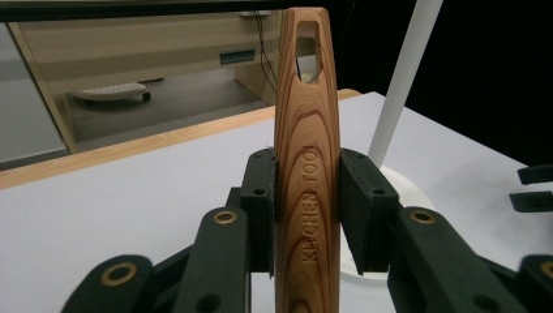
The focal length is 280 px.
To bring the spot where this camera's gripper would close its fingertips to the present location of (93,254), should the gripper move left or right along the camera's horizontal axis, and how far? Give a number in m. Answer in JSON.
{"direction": "left", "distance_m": 0.200}

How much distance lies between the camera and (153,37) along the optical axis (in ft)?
4.13

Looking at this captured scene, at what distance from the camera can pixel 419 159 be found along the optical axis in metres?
0.48

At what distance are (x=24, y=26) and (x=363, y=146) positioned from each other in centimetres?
127.8

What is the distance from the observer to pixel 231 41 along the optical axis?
145.9cm

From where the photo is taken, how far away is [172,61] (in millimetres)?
1363

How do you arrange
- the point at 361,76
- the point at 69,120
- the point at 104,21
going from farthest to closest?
the point at 69,120, the point at 361,76, the point at 104,21

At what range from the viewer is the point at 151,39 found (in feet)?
4.15

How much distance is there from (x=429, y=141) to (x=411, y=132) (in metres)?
0.04

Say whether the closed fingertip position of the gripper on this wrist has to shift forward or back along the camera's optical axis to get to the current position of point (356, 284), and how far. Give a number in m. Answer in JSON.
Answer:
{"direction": "forward", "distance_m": 0.174}

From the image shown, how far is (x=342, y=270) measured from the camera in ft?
0.95

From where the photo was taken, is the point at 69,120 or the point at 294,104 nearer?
the point at 294,104

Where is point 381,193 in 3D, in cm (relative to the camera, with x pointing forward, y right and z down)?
(7.7, 2.9, 1.0)

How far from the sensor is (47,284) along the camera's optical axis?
0.867ft

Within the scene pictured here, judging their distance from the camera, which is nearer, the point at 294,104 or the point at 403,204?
the point at 294,104

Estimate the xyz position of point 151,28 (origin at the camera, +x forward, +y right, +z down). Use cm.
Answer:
(123.9, -54.4, -56.5)

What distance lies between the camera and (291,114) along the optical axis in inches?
3.74

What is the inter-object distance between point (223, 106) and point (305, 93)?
5.838 feet

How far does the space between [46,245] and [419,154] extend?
21.16 inches

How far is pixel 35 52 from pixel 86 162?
0.99m

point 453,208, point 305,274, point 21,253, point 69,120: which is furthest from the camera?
point 69,120

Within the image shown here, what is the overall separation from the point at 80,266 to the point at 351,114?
1.698ft

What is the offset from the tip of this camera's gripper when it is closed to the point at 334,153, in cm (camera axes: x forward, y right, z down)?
(-1.7, 0.9, -0.8)

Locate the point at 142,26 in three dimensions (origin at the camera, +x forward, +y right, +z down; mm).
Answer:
(1220, -576, -562)

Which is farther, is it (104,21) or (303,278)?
(104,21)

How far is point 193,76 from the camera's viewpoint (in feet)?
7.12

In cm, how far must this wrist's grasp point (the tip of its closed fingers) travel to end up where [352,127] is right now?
46.3
